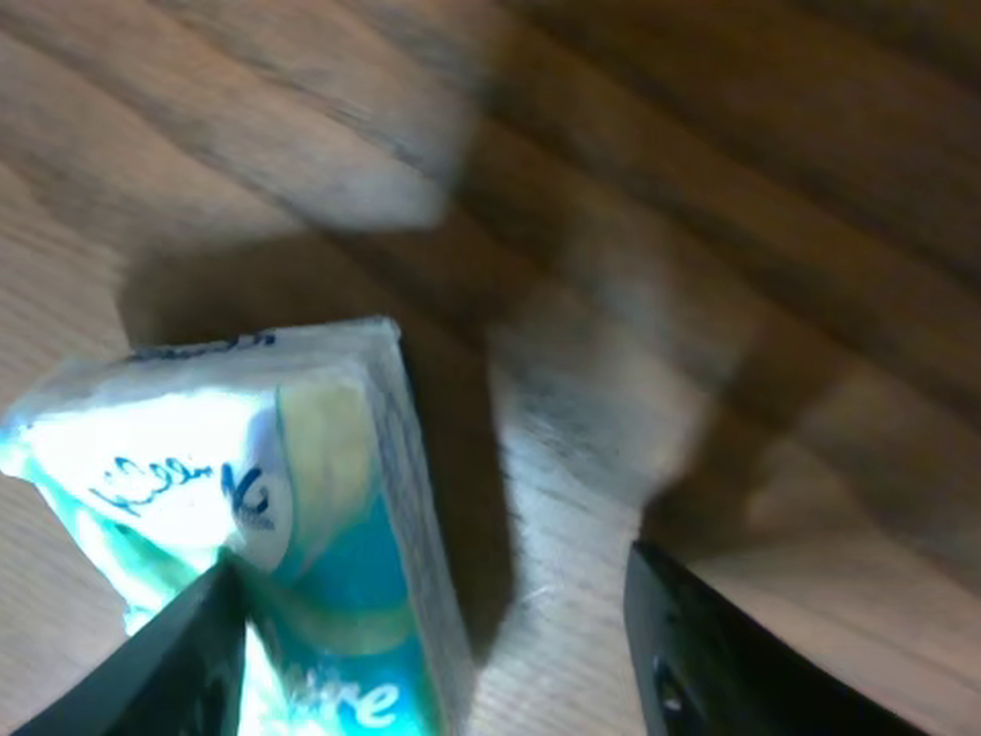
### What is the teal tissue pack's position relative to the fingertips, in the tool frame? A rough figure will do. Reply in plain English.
Relative to the jaws and in their own frame, the teal tissue pack is 23 mm to the left, 28 mm up and 2 mm back.

